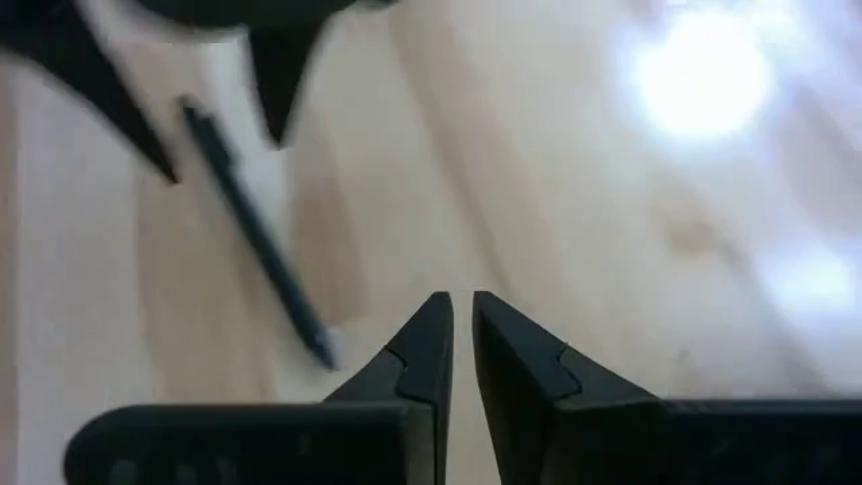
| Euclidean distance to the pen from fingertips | 111 mm |
